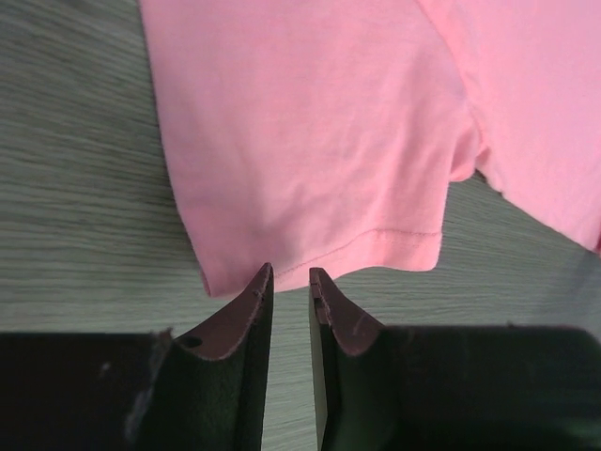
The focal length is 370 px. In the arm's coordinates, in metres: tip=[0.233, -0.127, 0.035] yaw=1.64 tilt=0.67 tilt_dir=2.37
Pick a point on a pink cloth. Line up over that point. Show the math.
Pink cloth: pixel (322, 121)
Spot straight below the gripper: (268, 250)
Offset right in the image ≈ 0.027 m
Offset up in the image ≈ 0.054 m
Image right, in the arm's axes = (cos(yaw), sin(yaw)) = (cos(1.64), sin(1.64)) = (-0.069, 0.998)
Image up, in the arm's axes = (-sin(yaw), cos(yaw)) = (-0.998, -0.069)
Move = offset right × image right + offset up × image up = 0.027 × (-0.069, 0.998) + 0.054 × (-0.998, -0.069) = (-0.056, 0.023) m
New position = tip + move = (0.233, -0.127) + (-0.056, 0.023) = (0.177, -0.104) m
Length of the move = √((-0.056)² + 0.023²) = 0.061 m
Already lined up (within 0.02 m)? 0.061 ≥ 0.02, so no
